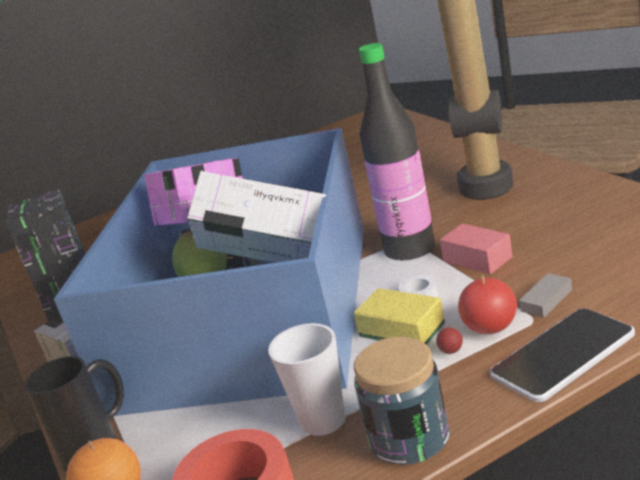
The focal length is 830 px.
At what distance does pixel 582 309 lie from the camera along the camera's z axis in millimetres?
973

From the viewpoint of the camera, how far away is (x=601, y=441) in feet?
5.93

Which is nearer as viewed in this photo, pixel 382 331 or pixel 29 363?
pixel 382 331

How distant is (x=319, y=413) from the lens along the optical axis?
2.850 feet

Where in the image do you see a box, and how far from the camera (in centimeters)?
[253,218], 100.2 centimeters

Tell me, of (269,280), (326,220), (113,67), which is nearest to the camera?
(269,280)

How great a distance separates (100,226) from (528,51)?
300.2 cm

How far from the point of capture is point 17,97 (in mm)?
1476

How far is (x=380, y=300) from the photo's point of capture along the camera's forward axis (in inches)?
40.53

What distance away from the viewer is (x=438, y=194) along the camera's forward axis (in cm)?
135.8

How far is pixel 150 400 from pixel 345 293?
10.58 inches

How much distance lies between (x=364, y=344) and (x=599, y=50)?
329.3 centimetres

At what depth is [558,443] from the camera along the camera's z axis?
6.011 feet

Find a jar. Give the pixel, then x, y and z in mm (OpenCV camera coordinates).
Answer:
(401, 400), at (76, 151, 779)

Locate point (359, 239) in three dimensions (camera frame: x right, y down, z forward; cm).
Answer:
(5.9, -0.1, 123.5)

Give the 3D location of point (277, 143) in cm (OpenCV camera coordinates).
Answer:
(-6.3, -14.4, 123.9)

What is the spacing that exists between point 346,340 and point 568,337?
0.26 metres

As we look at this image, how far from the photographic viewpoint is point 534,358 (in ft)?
2.99

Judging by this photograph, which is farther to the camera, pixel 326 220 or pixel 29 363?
pixel 29 363
